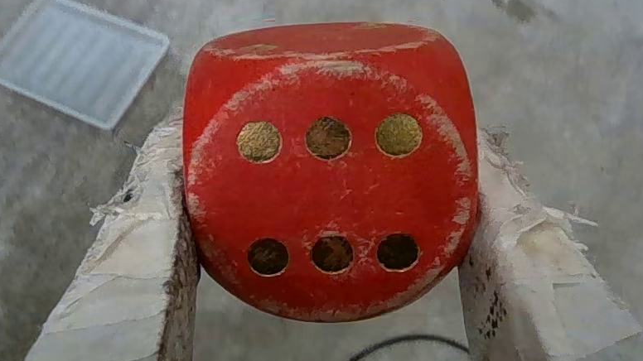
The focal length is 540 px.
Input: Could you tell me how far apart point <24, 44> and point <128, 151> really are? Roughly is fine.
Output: 30cm
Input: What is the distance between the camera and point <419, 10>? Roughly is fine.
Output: 86cm
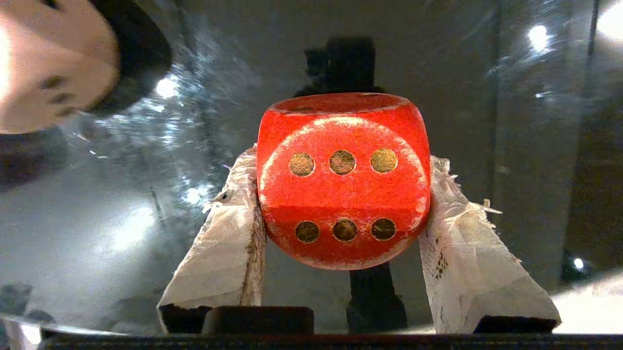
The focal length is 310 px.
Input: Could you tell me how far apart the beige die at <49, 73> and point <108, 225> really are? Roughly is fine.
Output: 11cm
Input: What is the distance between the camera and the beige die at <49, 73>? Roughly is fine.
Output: 11cm
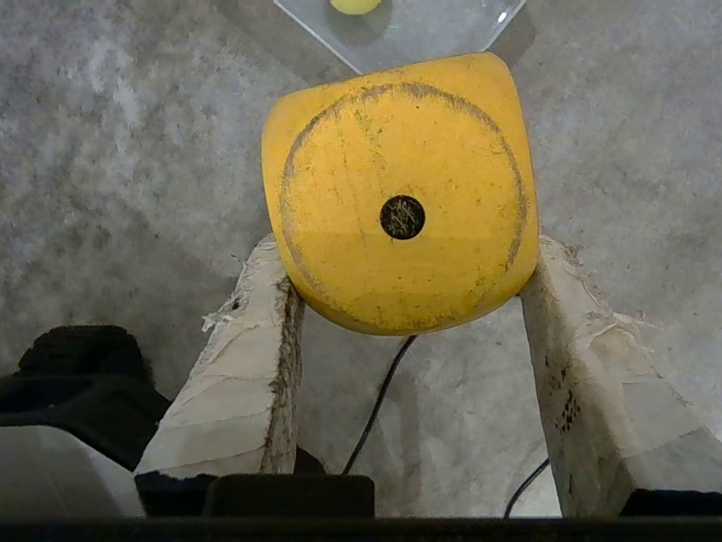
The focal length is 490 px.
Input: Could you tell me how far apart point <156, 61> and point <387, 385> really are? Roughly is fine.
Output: 42cm
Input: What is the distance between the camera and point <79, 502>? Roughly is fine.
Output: 31cm
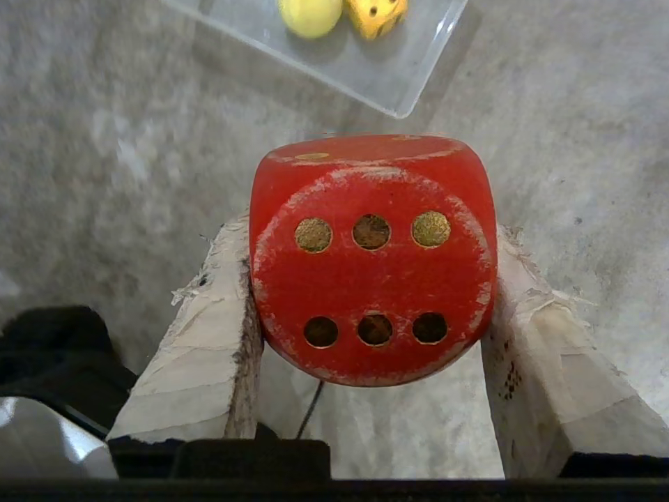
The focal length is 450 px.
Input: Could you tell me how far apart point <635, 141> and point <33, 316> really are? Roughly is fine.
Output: 69cm
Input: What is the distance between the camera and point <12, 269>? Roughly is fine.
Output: 54cm
